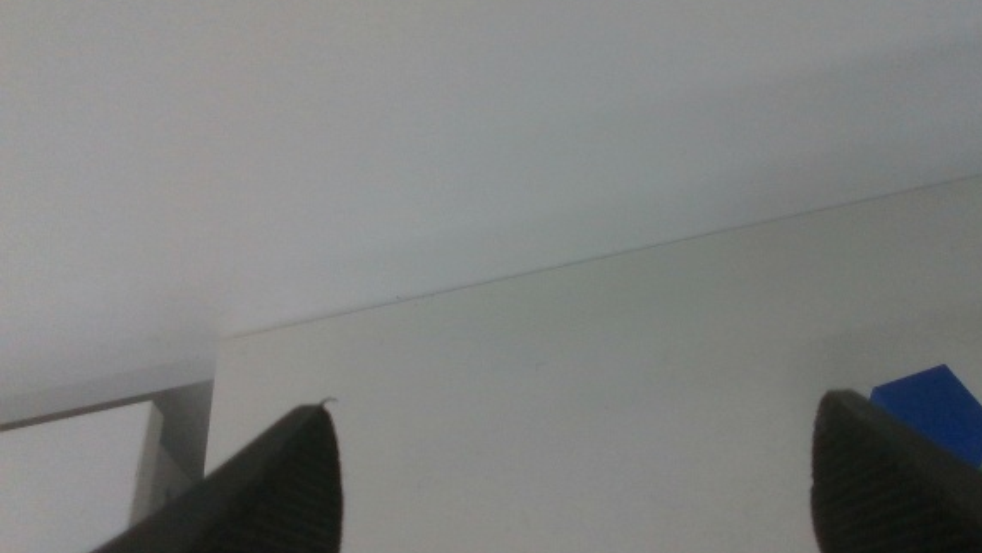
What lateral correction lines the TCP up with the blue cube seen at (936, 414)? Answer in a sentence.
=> Taken left-right from the claw, the blue cube seen at (936, 414) is located 219 millimeters right.
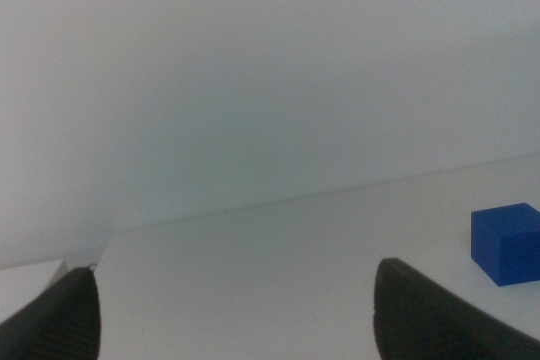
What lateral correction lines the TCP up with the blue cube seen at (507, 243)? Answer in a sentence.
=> Taken left-right from the claw, the blue cube seen at (507, 243) is located 234 millimeters right.
